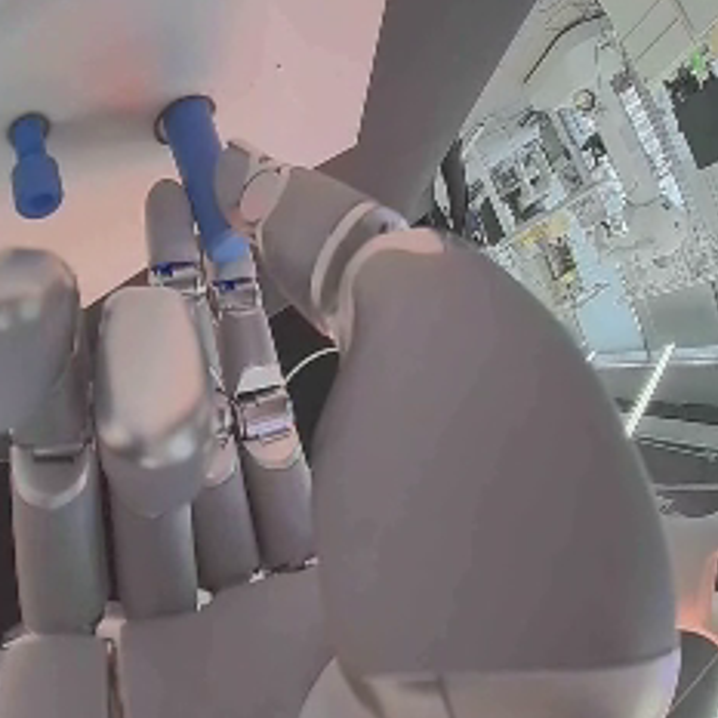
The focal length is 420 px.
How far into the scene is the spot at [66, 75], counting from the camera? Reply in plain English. From the lens, the spot at [66, 75] is about 81 millimeters away.
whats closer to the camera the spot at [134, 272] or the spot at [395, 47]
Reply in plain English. Looking at the spot at [134, 272] and the spot at [395, 47], the camera sits closer to the spot at [395, 47].
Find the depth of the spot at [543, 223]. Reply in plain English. The estimated depth of the spot at [543, 223] from the camera is 3073 millimeters.
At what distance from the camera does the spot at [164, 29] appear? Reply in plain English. As far as I can tell, the spot at [164, 29] is 91 millimeters from the camera.
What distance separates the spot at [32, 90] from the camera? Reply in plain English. The image puts the spot at [32, 90] at a depth of 76 millimeters.
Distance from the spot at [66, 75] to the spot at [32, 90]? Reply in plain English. The spot at [66, 75] lies at a distance from the spot at [32, 90] of about 10 millimeters.
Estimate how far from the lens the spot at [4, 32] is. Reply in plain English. The distance between the lens and the spot at [4, 32] is 59 millimeters.
